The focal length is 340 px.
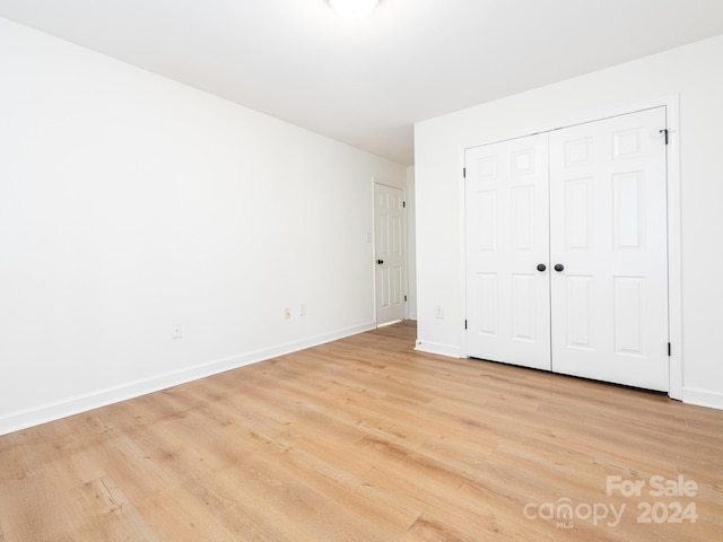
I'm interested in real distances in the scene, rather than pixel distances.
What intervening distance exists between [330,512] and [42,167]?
266 centimetres

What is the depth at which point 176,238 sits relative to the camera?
2.83 m

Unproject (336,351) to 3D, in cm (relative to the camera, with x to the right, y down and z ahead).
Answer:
(-28, 89, 375)

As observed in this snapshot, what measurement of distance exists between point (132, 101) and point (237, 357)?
2294mm

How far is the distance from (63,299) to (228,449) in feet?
5.07

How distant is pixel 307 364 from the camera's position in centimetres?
333

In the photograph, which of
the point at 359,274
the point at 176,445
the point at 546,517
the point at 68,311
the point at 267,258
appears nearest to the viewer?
the point at 546,517

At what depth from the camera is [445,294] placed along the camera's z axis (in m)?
3.57

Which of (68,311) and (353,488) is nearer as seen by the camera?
(353,488)

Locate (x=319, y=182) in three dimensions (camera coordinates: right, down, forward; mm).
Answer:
(-515, -1079, 4121)

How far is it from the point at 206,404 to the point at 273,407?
0.50 metres

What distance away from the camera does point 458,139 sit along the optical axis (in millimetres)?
3416

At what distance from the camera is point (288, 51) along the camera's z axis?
7.92 ft

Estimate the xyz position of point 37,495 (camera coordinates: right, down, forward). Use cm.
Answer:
(-145, 101, 152)

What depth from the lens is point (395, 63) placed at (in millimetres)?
2594

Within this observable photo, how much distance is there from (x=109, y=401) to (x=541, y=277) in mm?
3575

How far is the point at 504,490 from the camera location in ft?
4.90

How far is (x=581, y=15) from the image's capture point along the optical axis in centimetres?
207

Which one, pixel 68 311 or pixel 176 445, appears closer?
pixel 176 445

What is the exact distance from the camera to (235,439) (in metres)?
1.96

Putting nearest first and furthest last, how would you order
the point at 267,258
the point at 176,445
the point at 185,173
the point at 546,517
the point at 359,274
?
1. the point at 546,517
2. the point at 176,445
3. the point at 185,173
4. the point at 267,258
5. the point at 359,274

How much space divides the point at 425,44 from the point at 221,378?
307 centimetres

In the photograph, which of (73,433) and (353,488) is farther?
(73,433)
